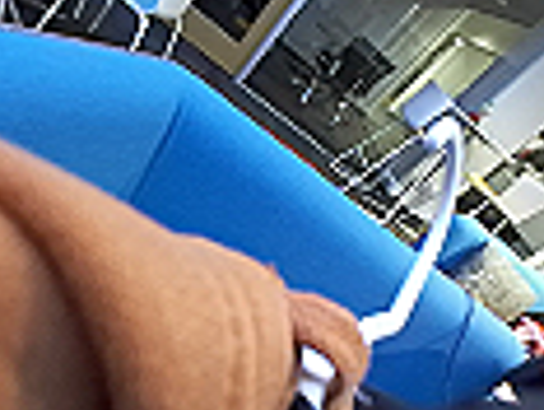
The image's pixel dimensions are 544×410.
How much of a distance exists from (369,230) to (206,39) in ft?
9.647

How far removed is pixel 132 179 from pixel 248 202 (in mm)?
211

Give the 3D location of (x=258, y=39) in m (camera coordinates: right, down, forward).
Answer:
(-0.116, -1.321, 3.372)

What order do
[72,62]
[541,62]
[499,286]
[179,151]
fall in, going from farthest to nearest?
[541,62] → [499,286] → [179,151] → [72,62]

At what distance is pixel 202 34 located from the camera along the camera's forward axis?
130.49 inches

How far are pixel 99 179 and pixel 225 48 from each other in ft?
9.891

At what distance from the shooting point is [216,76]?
3272 millimetres

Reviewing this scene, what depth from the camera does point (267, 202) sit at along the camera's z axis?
767 mm

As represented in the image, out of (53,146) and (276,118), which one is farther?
(276,118)

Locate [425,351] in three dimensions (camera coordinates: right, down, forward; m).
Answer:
(0.324, 0.312, 0.905)

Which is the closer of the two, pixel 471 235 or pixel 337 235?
pixel 337 235

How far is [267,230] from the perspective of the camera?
78.7cm

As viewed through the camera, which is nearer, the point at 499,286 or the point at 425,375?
the point at 425,375

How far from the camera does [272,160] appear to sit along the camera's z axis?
76.1cm

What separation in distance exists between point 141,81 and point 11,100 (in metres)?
0.204

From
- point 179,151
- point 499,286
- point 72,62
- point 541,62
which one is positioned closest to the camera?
point 72,62

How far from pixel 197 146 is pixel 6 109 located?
0.327 meters

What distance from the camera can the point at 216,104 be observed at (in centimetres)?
72.8

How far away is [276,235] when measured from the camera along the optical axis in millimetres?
792

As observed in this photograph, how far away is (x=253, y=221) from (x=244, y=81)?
304.7 centimetres

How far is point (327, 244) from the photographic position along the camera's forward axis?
0.804 metres

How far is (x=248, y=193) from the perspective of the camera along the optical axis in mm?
758

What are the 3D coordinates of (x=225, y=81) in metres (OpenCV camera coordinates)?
(-0.376, -0.988, 3.351)
